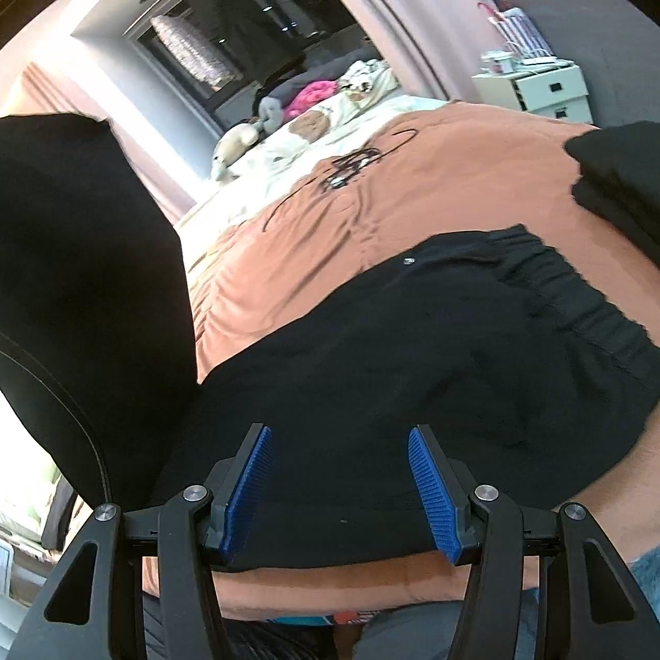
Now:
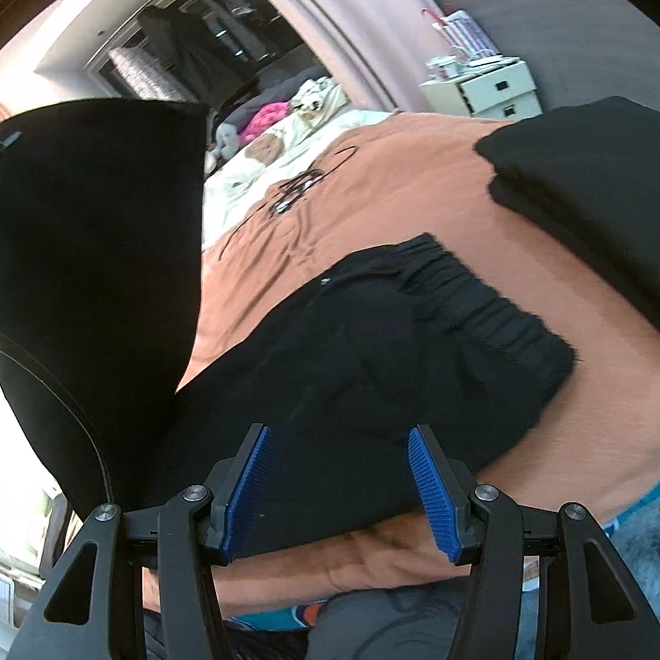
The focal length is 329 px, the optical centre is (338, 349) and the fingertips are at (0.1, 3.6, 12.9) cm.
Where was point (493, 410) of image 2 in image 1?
[610, 417]
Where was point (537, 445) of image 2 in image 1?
[635, 456]
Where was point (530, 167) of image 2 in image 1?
[629, 175]
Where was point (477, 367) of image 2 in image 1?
[594, 372]
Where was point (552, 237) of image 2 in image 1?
[637, 248]
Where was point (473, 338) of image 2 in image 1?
[585, 340]
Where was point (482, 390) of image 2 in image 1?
[599, 396]
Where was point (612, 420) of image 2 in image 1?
out of view
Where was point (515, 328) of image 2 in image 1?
[624, 335]
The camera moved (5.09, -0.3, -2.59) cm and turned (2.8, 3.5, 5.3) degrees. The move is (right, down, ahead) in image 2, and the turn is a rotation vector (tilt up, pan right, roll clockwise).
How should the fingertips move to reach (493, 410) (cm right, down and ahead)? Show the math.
Match in image 1: (610, 417)
Lens distortion: too large to triangulate
Depth by eye ≈ 16.5 cm
Right of the camera ≈ 8.6 cm
Down from the camera ≈ 3.3 cm
Offset = (right, down, depth) − fingertips = (8.6, 3.3, 16.5) − (0.1, 3.6, 12.9) = (8.5, -0.3, 3.6) cm
Between the fingers? no
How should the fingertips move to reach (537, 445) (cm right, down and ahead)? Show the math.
Match in image 1: (635, 456)
Lens distortion: too large to triangulate
Depth by eye ≈ 15.3 cm
Right of the camera ≈ 11.1 cm
Down from the camera ≈ 5.3 cm
Offset = (right, down, depth) − fingertips = (11.1, 5.3, 15.3) − (0.1, 3.6, 12.9) = (11.0, 1.7, 2.4) cm
Between the fingers? no
